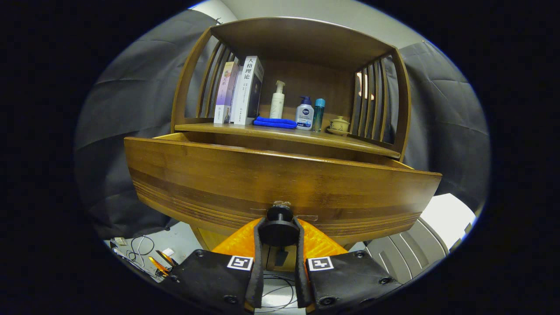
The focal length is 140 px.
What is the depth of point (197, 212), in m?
0.151
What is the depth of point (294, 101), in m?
0.540
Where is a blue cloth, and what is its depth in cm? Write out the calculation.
Pixel: (286, 124)
Endpoints: (254, 120), (296, 124)
Size in the image = sqrt((296 - 254)^2 + (124 - 120)^2) = 42 px
True size: about 13.0 cm
Distance from the camera = focal length * true size / size in the image = 140 * 13.0 / 42 = 43.3 cm
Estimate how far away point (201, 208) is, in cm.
14.9
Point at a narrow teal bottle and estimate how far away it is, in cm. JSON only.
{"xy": [320, 102], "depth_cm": 44.8}
